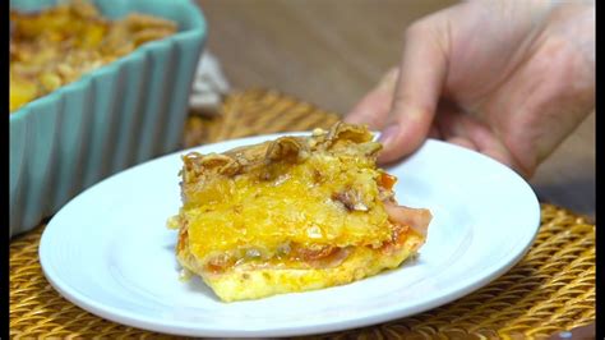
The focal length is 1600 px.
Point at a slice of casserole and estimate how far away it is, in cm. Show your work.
Location: (294, 215)
Edge pixels: (171, 225), (426, 210)
Span in pixels = √((426 − 171)² + (225 − 210)²) = 255 px
Physical span ≈ 9.5 cm
Distance from the camera = focal length × physical span / span in pixels = 1600 × 9.5 / 255 = 59.6 cm
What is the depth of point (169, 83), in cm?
79.1
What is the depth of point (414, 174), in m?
0.683
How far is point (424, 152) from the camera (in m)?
0.691
